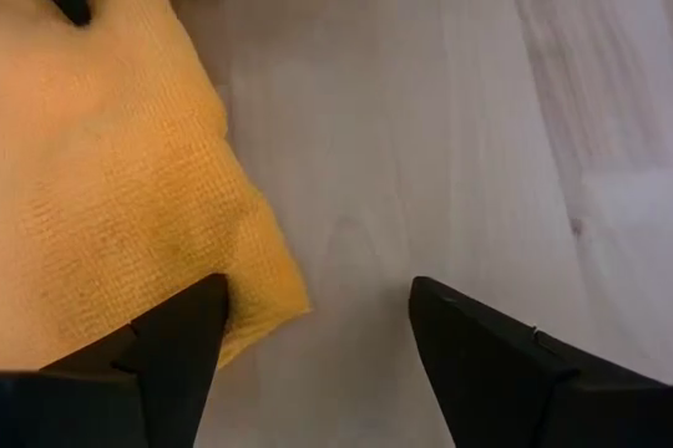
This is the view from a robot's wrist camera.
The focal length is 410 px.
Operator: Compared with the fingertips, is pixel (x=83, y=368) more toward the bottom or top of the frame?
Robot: Bottom.
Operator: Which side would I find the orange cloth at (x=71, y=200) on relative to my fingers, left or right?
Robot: Left.
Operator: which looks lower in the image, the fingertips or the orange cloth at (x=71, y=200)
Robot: The fingertips.
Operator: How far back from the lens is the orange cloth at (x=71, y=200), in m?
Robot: 0.11 m.
